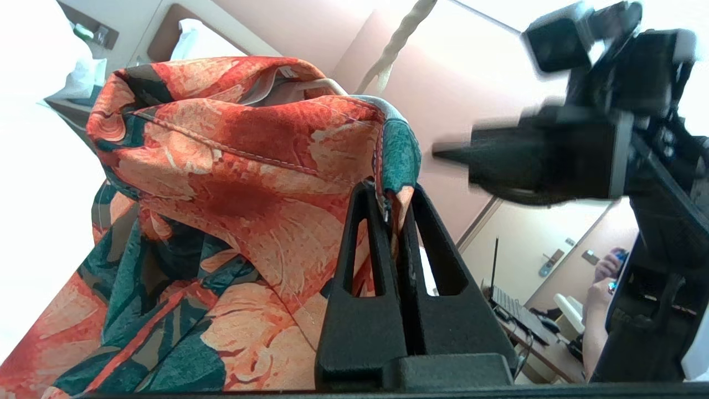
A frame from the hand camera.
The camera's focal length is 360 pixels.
<question>Range to point column 370, row 42? A rough figure will do.</question>
<answer>2.9 m</answer>
<question>What distance is point column 319, row 56 from the camera at? A rough figure will do.</question>
<answer>2.8 m</answer>
<question>Tell me the distance from the viewpoint to point column 418, row 74. A rough figure will do.</question>
<answer>2.7 m</answer>
<question>Who's closer to the camera, point column 51, row 34 or point column 481, row 50?</question>
<answer>point column 51, row 34</answer>
<question>Quick one: point column 37, row 212 or point column 337, row 72, which is farther out from the camera?</question>
<answer>point column 337, row 72</answer>
<question>Say how far point column 319, row 56 is from point column 51, row 34. A rough figure will do.</question>
<answer>2.1 m</answer>
